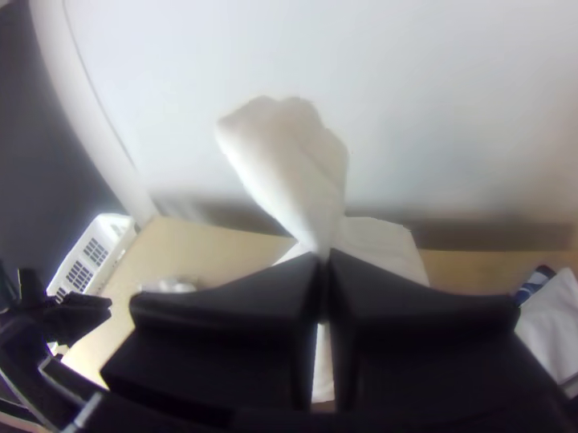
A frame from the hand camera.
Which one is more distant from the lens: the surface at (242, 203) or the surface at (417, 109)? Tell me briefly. I'd go with the surface at (242, 203).
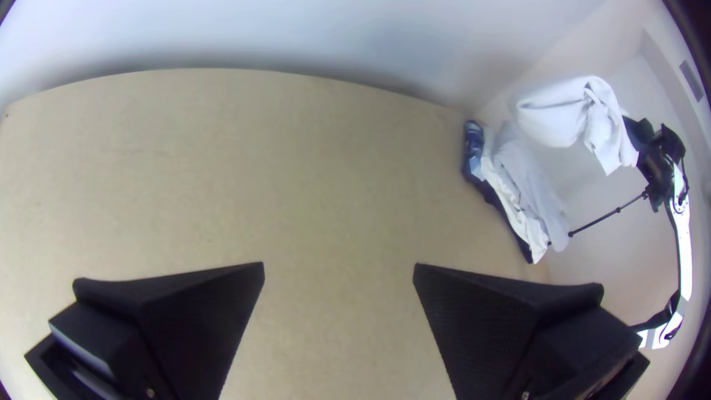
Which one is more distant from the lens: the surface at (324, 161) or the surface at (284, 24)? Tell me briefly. I'd go with the surface at (284, 24).
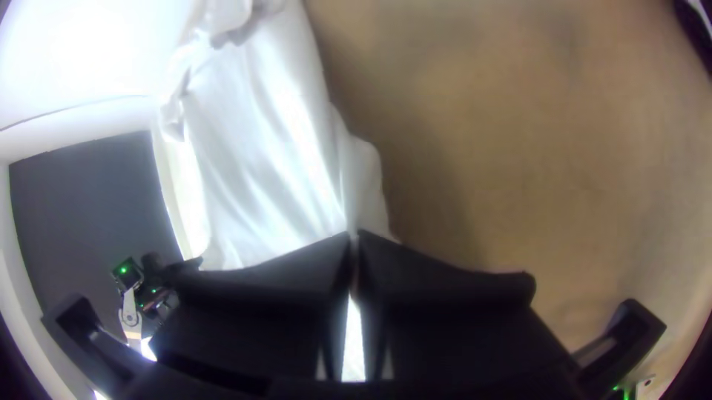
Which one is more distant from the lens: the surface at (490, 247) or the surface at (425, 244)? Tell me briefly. I'd go with the surface at (425, 244).
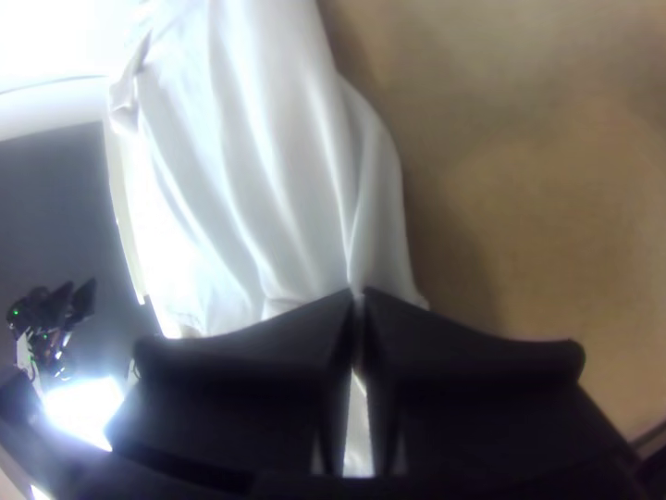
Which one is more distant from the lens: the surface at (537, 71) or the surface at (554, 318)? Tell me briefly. I'd go with the surface at (554, 318).
